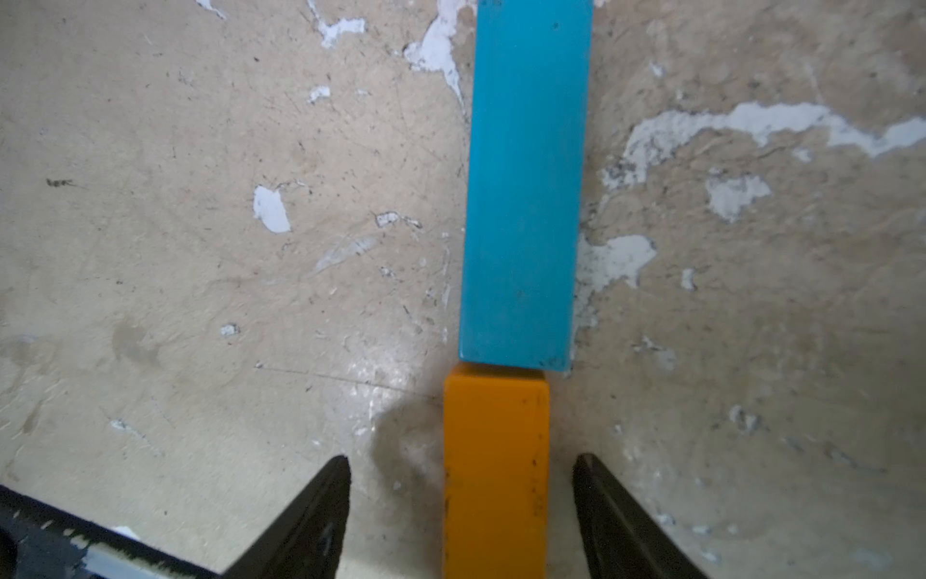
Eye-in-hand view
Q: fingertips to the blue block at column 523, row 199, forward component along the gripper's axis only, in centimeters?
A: 2.3
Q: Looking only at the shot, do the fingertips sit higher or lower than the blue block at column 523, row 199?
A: lower
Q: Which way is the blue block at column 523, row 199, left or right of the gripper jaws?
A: right
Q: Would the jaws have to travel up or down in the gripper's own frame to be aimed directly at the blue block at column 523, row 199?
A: up
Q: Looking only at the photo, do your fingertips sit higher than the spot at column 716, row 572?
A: yes
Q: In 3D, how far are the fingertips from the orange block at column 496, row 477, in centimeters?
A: 1.2
